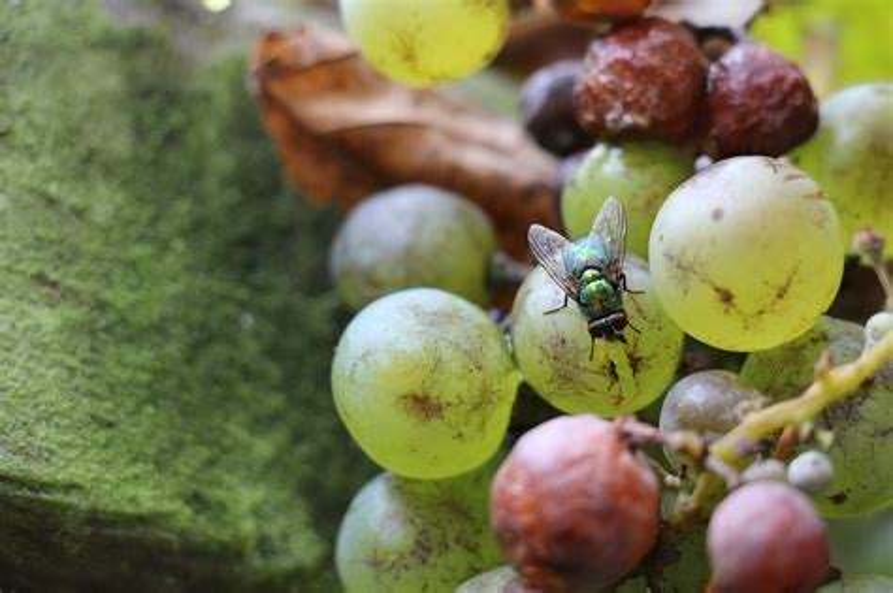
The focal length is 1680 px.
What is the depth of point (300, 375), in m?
0.19
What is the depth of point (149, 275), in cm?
18.2
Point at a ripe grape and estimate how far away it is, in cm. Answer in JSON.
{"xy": [746, 255], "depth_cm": 14.2}
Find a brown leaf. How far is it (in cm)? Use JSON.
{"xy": [392, 134], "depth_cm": 20.3}
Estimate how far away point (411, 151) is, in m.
0.20
